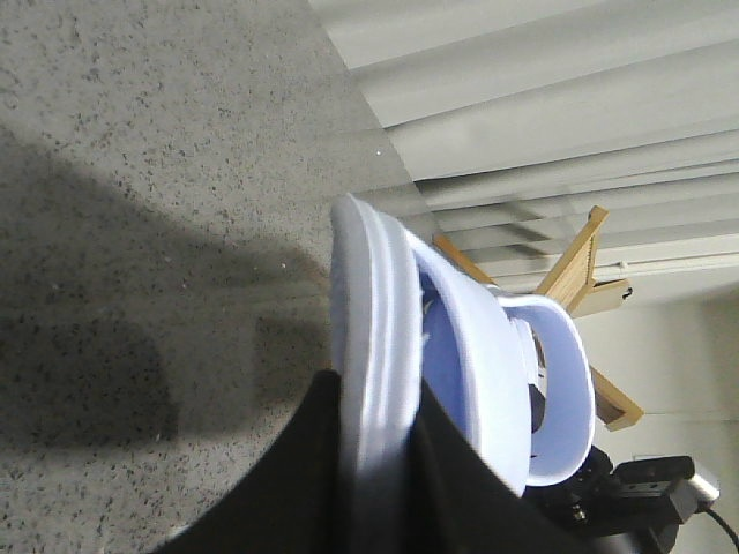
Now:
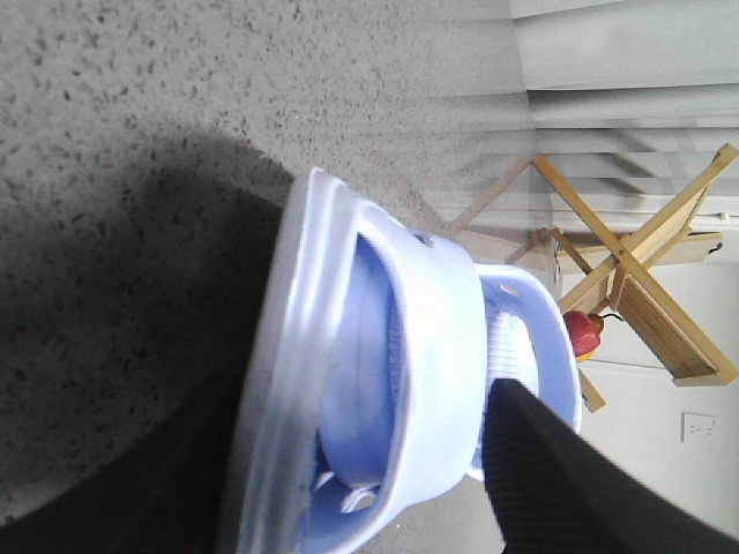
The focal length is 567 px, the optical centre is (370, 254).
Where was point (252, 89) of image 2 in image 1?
[88, 260]
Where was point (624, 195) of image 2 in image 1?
[530, 258]
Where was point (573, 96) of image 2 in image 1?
[459, 180]
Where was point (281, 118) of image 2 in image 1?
[121, 275]
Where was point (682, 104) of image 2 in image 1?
[552, 177]
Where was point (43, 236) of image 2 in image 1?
out of view
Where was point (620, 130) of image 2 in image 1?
[509, 204]
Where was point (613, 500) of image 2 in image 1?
on the gripper
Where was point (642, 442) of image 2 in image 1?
hidden
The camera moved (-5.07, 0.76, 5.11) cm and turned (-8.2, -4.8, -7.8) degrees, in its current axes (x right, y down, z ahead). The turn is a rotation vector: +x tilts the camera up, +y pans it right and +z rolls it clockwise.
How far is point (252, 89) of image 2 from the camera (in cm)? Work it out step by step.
Same point in image 1: (88, 260)
Lens distortion: small
With the camera's turn undone = (88, 260) rotated by (8.2, 4.8, 7.8) degrees = (149, 145)
Shift in x = 149 - 252 = -103 px
Pixels from centre = 149 - 370 = -221 px
Depth = (focal length * move right - pixels from centre * move ahead) / shift = (567 * (-5.07) - (-221) * 5.11) / (-103) = (-2874.69 - (-1129.31)) / (-103) = -1745.38 / (-103) = 16.9 cm
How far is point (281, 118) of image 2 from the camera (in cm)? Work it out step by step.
Same point in image 1: (121, 275)
Lens distortion: small
With the camera's turn undone = (121, 275) rotated by (8.2, 4.8, 7.8) degrees = (179, 164)
Shift in x = 179 - 281 = -102 px
Pixels from centre = 179 - 370 = -191 px
Depth = (focal length * move right - pixels from centre * move ahead) / shift = (567 * (-5.07) - (-191) * 5.11) / (-102) = (-2874.69 - (-976.01)) / (-102) = -1898.68 / (-102) = 18.6 cm
